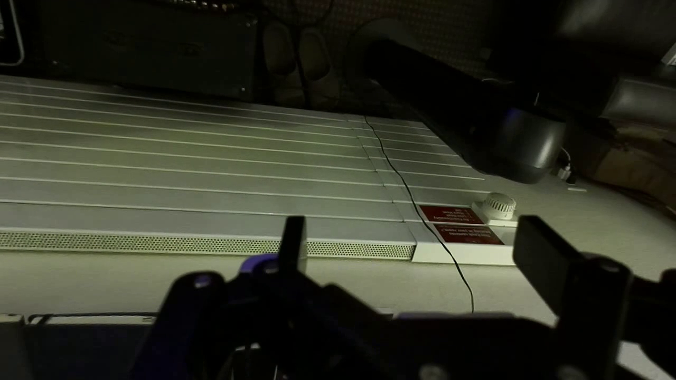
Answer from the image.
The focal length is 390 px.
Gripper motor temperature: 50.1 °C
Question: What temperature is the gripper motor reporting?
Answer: The gripper motor is reporting 50.1 °C.

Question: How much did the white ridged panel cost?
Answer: Can't tell from a photo.

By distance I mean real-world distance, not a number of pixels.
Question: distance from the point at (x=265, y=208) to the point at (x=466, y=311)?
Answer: 40.0 cm

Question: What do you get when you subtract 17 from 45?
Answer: It's 28.

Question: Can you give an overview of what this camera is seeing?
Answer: It's a dim indoor scene seen at an odd angle, with a long white ridged panel that has a dial and red labels at one end. A thin dark cable runs across it, and a thick black cylindrical object sits nearby. Dark gripper fingers show at the bottom edge, and much of the background is in shadow.

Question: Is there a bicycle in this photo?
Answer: No, there isn't a bicycle in view.

